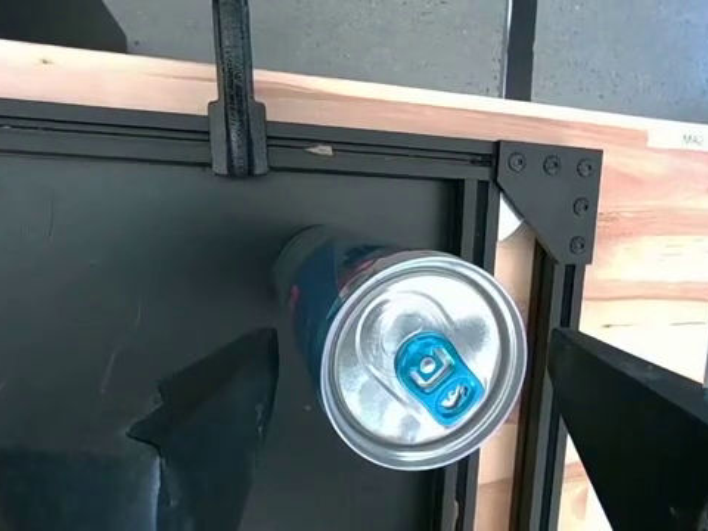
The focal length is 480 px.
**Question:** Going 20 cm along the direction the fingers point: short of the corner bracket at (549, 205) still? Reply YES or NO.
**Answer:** NO.

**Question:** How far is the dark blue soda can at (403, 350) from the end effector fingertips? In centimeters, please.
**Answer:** 0.3 cm.

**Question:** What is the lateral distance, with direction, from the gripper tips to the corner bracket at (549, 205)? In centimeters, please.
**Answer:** My estimate is 8.0 cm right.

